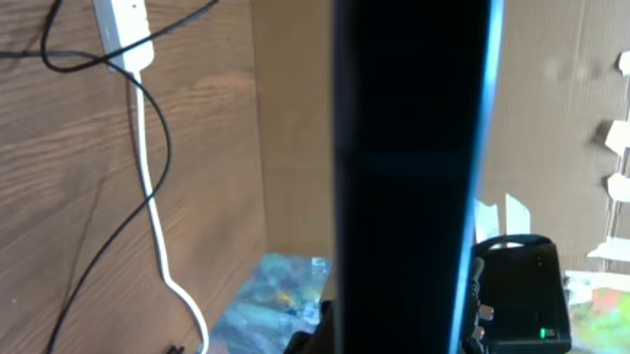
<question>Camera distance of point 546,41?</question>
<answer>82.6 centimetres</answer>
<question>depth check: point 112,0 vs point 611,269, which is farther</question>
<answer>Point 611,269</answer>
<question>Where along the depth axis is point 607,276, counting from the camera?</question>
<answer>95.6 centimetres</answer>
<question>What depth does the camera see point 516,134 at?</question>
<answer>89.8 centimetres</answer>
